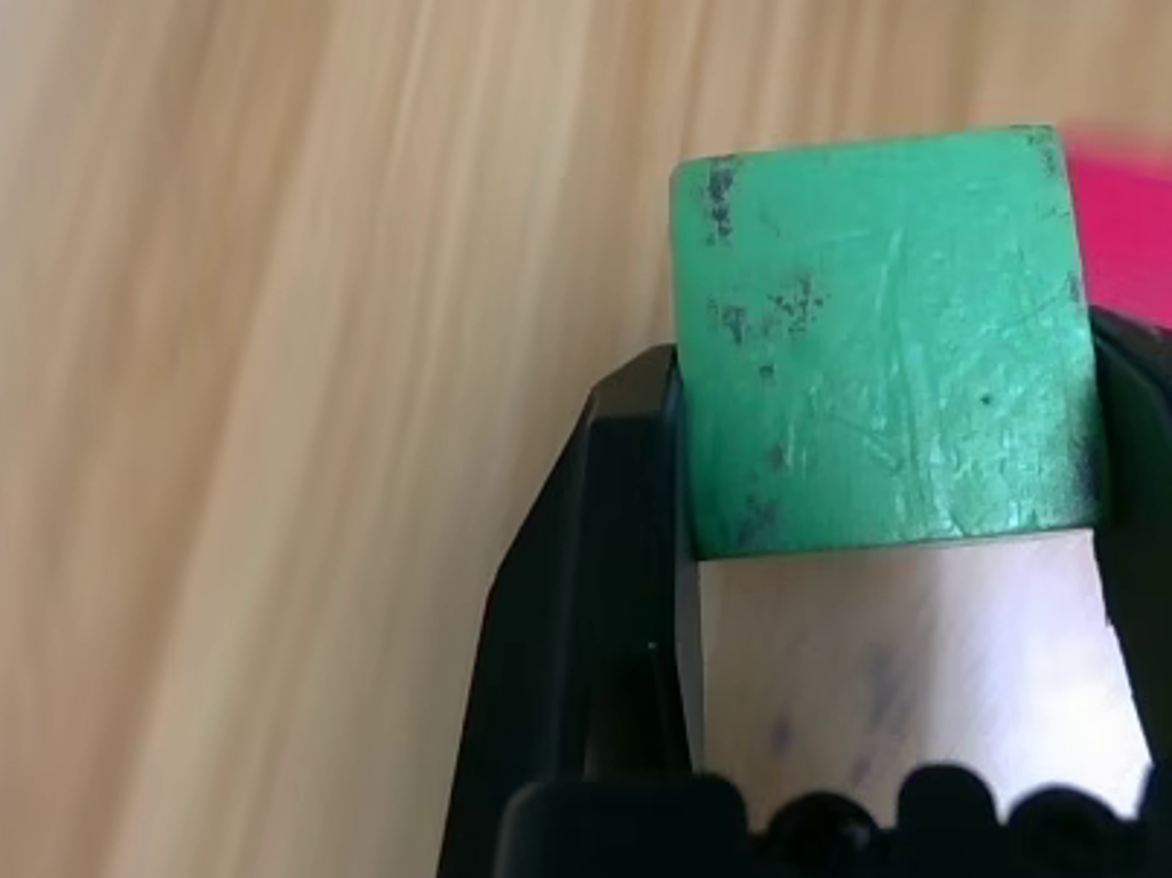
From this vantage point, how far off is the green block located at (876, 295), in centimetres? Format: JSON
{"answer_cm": 11.1}

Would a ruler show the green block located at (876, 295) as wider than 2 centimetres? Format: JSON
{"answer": true}

